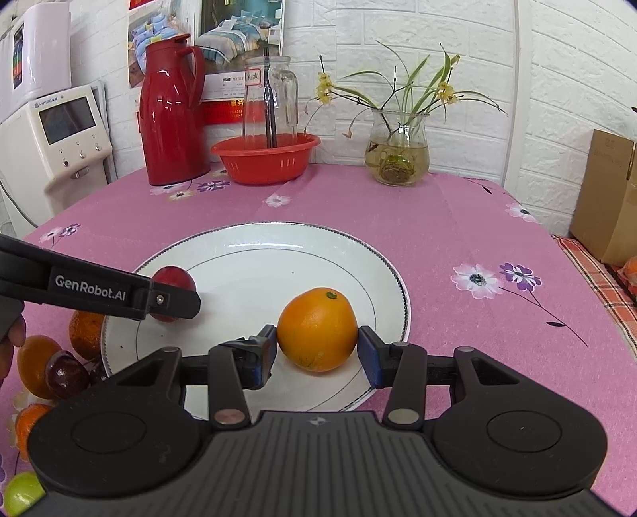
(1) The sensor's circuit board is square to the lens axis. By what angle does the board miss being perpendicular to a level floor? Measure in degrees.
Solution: around 33 degrees
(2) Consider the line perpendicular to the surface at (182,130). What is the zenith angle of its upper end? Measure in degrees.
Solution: around 85 degrees
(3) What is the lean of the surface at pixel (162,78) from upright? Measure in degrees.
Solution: around 9 degrees
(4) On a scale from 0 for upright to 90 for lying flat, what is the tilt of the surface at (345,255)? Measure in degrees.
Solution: around 43 degrees
